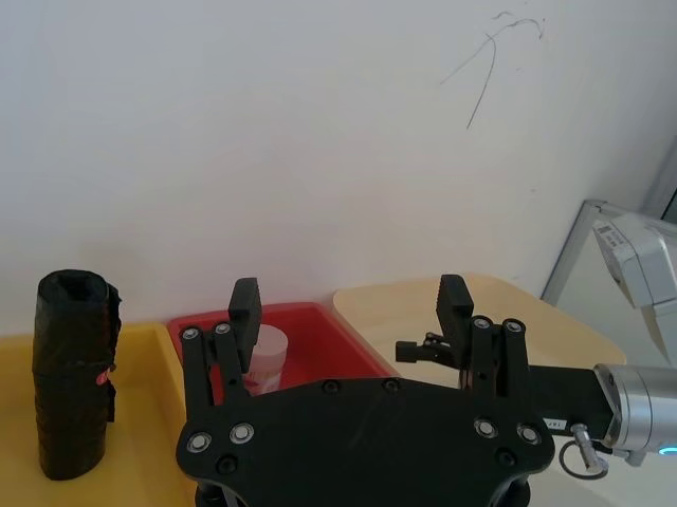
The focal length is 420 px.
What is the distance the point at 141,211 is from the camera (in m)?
0.354

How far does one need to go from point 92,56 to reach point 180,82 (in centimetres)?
6.4

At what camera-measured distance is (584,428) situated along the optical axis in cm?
26.7

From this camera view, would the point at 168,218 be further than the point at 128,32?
Yes

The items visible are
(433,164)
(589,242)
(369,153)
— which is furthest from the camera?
(589,242)

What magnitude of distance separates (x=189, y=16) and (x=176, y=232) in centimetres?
18.0

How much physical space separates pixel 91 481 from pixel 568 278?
2.910 ft

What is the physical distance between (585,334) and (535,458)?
2.089 ft

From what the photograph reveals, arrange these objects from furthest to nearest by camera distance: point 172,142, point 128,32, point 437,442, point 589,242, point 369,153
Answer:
point 589,242
point 369,153
point 172,142
point 128,32
point 437,442

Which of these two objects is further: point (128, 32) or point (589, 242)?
point (589, 242)

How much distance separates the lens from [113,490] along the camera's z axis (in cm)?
32.1

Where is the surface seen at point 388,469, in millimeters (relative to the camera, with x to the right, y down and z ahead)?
(12, 51, 99)

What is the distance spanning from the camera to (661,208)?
0.955 metres

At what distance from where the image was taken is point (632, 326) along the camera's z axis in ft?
2.544

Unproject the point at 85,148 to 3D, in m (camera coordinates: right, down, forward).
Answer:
(-0.191, -0.081, 0.312)

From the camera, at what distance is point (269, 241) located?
1.469ft

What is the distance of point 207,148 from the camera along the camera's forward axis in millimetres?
370

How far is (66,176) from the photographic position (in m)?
0.311

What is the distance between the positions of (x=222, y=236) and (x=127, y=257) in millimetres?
88

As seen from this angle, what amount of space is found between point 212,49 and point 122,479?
14.12 inches

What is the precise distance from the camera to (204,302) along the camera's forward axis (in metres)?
0.425

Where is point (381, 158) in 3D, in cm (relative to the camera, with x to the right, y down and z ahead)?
(5.3, -11.7, 50.5)

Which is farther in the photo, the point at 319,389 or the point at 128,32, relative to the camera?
the point at 128,32
